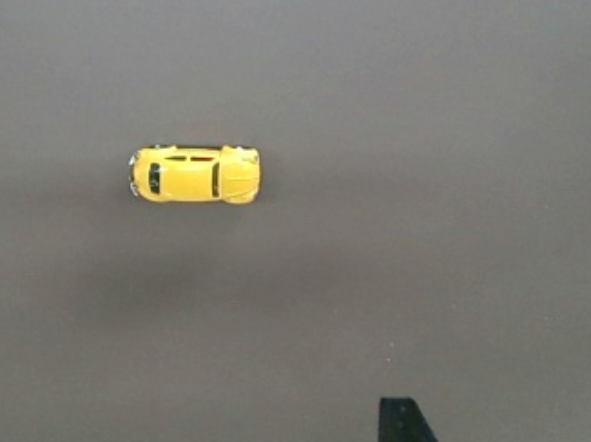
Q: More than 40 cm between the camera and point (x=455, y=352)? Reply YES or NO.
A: YES
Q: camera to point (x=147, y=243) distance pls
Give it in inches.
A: 24.1
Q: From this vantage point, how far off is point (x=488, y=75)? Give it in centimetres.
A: 60.2
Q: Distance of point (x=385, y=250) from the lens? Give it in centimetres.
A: 63.7
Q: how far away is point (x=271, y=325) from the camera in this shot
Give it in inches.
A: 25.4
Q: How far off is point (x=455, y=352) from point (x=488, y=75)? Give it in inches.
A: 9.9
